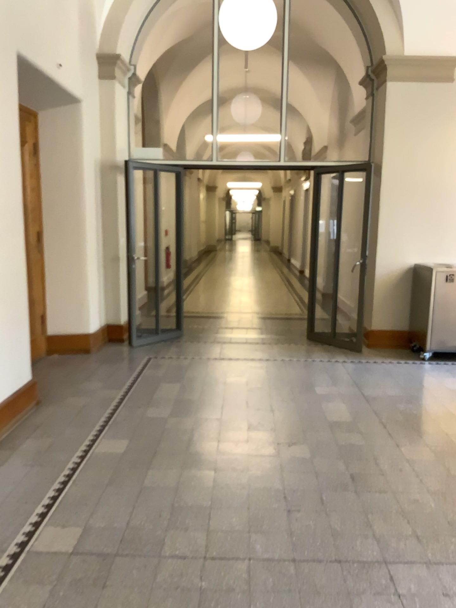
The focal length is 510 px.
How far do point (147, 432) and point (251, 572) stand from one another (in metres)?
1.58

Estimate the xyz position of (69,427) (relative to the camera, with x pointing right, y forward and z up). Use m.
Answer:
(-1.13, 3.65, -0.93)

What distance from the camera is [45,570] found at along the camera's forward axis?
2176 mm

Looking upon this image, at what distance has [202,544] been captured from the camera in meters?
2.37

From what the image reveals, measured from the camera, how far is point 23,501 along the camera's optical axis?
2.69 m

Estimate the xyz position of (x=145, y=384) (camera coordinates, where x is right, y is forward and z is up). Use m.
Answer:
(-0.74, 4.60, -0.79)

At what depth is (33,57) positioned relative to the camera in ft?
13.0

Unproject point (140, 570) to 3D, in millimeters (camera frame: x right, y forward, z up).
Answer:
(-373, 2191, -1170)

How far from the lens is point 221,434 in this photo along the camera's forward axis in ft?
11.7

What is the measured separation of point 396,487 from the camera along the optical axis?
9.47 ft

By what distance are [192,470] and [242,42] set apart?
339 cm

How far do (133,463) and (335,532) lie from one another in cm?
130

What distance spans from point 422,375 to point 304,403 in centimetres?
142

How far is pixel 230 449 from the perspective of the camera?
335 cm

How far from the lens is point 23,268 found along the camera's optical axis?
388cm

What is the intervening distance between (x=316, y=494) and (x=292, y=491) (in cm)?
13

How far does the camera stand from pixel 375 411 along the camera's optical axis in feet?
13.2

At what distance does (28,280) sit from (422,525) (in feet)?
12.2
